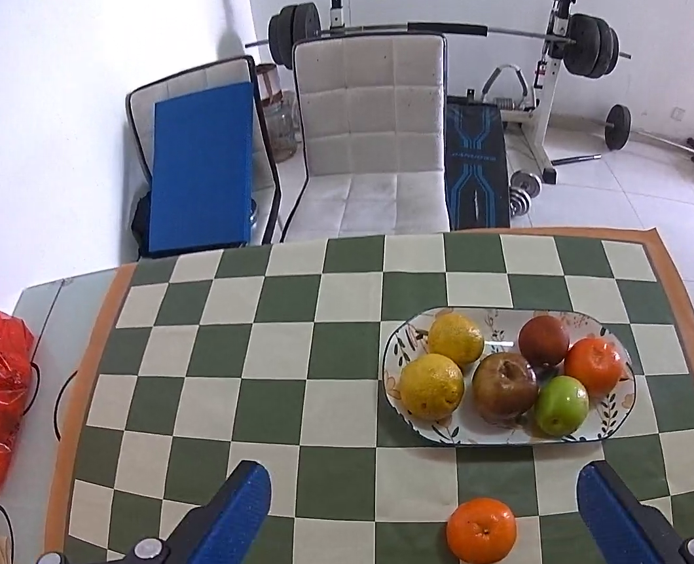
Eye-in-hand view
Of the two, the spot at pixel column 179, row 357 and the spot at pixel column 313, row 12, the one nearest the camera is the spot at pixel column 179, row 357.
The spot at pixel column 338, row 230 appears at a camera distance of 100 centimeters.
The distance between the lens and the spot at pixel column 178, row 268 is 57 centimeters.
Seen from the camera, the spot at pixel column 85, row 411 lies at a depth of 44 centimeters.
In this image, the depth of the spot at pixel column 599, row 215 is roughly 151 centimeters.
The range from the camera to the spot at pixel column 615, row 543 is 7 centimeters.
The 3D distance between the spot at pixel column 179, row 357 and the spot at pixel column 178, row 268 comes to 16 centimeters.
